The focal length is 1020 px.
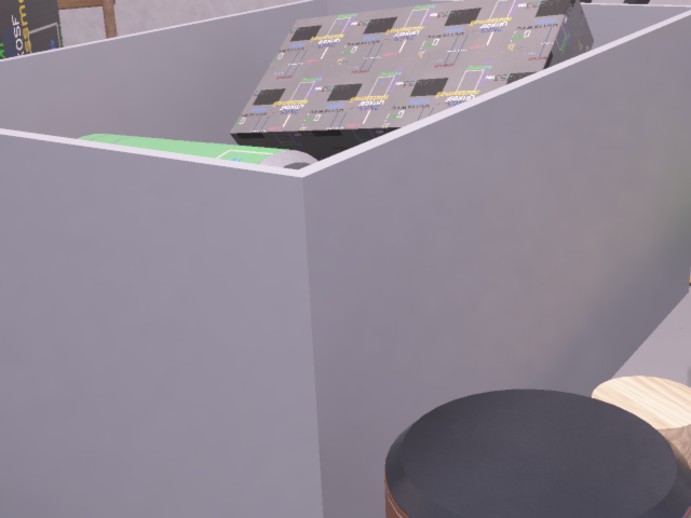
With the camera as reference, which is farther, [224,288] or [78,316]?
[78,316]

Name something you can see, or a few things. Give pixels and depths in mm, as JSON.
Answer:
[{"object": "box", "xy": [401, 68], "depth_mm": 539}]

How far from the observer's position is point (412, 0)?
657 millimetres

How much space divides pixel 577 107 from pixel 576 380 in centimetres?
13.1

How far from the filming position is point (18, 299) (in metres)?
0.358

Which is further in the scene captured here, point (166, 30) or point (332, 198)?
point (166, 30)

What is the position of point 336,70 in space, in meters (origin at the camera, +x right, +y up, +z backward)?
(-0.005, 0.104, -0.564)

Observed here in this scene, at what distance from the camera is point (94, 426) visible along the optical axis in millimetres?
357

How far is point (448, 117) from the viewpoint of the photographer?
33.1 centimetres

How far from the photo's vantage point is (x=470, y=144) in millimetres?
346

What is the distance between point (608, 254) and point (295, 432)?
0.237 meters

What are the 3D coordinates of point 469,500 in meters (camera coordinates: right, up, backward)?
(0.028, -0.055, -0.231)

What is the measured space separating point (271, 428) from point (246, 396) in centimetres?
1.2

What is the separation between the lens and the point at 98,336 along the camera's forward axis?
339 mm

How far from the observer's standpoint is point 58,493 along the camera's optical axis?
38.3 centimetres

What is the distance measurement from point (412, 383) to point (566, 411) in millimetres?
81

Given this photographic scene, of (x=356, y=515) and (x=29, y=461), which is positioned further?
(x=29, y=461)

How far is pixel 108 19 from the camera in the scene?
8.435 feet
